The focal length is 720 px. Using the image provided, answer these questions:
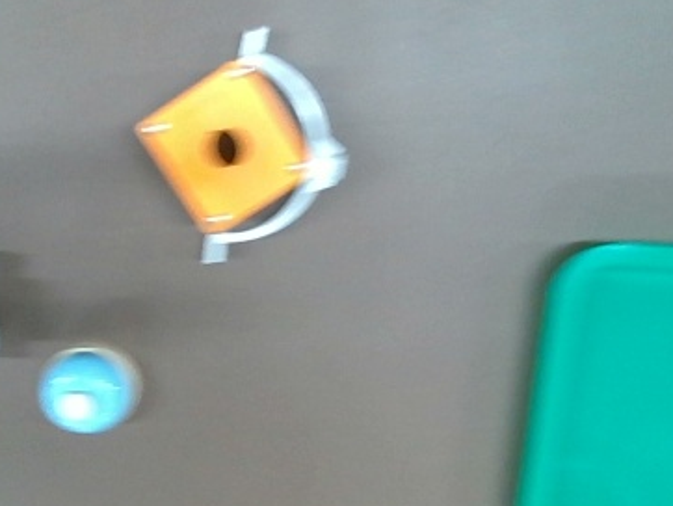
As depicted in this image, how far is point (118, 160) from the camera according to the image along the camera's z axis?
481 mm

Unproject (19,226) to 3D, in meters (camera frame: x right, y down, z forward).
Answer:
(-0.223, -0.019, 0.488)

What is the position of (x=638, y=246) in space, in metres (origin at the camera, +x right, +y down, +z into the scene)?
(0.193, -0.003, 0.483)

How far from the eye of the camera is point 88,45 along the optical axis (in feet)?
1.53

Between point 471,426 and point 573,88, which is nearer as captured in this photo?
point 573,88

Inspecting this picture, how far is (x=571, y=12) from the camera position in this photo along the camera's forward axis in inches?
18.64

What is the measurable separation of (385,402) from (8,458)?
0.29 metres

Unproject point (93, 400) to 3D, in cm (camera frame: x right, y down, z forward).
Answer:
(-16.6, 10.1, 47.5)

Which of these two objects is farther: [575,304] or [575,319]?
[575,319]

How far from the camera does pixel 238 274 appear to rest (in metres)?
0.50

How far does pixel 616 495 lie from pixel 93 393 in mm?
388

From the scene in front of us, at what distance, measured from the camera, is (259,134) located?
42.1cm

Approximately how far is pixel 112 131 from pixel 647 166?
0.35 meters

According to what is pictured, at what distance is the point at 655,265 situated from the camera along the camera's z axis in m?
0.50

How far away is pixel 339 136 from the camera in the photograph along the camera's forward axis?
1.588 ft

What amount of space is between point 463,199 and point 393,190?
48 millimetres

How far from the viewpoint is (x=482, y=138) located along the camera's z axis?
0.49 metres

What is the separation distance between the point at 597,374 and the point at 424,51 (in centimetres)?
25.5

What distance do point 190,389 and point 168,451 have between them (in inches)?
2.12

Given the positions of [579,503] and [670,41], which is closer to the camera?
[670,41]

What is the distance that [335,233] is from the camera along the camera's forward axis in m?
0.50
